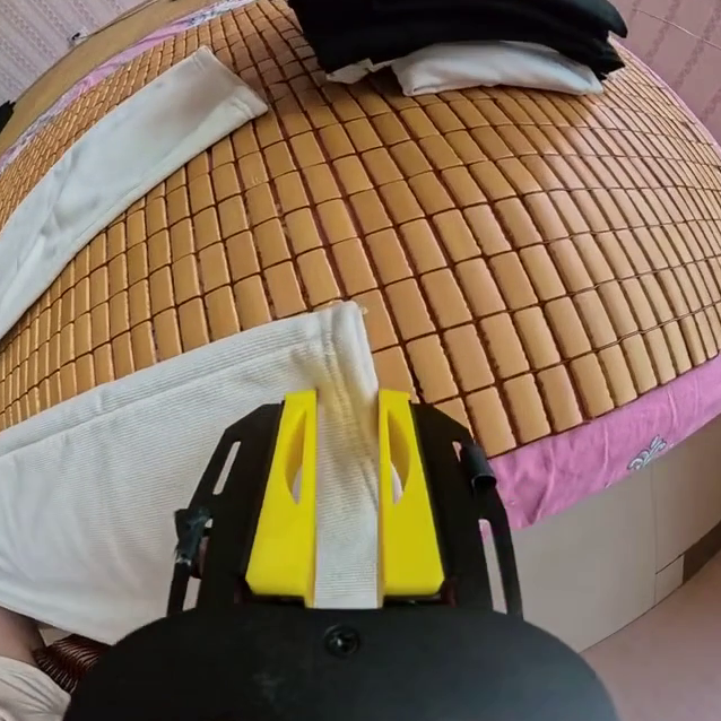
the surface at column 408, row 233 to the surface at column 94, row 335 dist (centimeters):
24.8
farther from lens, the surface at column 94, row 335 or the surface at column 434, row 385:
surface at column 94, row 335
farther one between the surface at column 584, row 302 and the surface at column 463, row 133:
surface at column 463, row 133
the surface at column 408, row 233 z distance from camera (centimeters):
19.1
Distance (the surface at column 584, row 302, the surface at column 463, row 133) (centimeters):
15.3
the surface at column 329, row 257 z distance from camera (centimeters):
19.4
